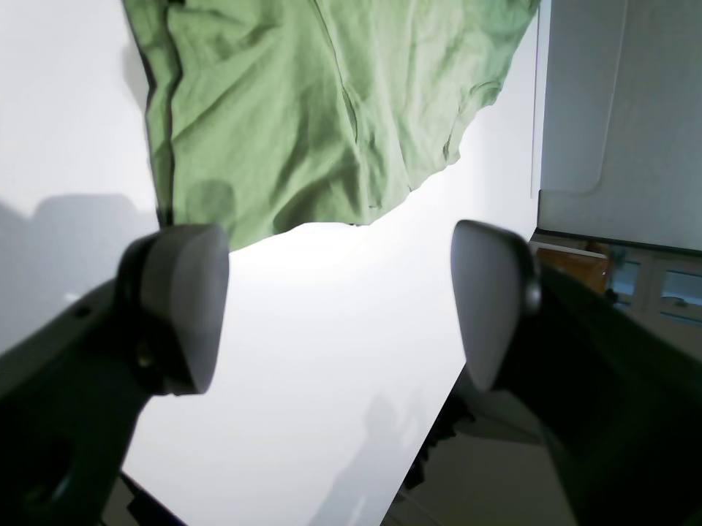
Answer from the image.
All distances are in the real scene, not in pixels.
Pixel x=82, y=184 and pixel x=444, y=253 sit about 16.5 inches from each other.
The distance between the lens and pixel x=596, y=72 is 27.6 inches.
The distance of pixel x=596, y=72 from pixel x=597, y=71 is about 0.1 inches.
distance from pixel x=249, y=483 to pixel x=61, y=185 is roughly 10.2 inches
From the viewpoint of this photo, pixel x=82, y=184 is 6.3 inches away.
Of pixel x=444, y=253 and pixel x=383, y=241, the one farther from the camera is pixel x=444, y=253.
